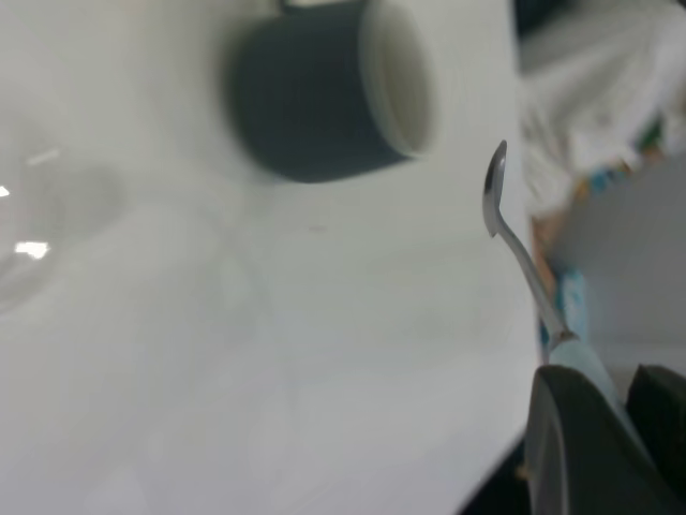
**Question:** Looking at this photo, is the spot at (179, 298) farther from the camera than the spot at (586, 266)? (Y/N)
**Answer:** N

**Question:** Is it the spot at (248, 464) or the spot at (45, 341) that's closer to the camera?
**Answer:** the spot at (45, 341)

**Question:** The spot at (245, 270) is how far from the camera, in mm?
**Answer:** 361 mm

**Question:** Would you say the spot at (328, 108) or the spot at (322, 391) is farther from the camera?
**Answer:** the spot at (322, 391)

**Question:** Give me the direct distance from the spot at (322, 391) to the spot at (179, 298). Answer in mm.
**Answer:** 136 mm

